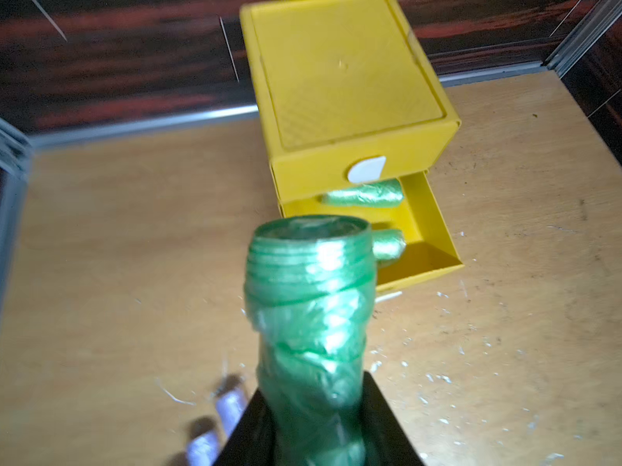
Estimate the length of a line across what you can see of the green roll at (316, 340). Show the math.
True size ≈ 2.9 cm
Opposite edges: (260, 340), (365, 340)
Apparent size = 365 - 260 = 105 px
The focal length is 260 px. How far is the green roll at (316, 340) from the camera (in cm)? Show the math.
Distance = focal length · true size / apparent size = 260 · 2.9 / 105 = 7.2 cm
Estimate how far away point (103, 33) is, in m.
0.381
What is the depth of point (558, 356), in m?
0.386
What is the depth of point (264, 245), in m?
0.069
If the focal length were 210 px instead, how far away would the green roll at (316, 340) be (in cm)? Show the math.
Distance = focal length · true size / apparent size = 210 · 2.9 / 105 = 5.8 cm
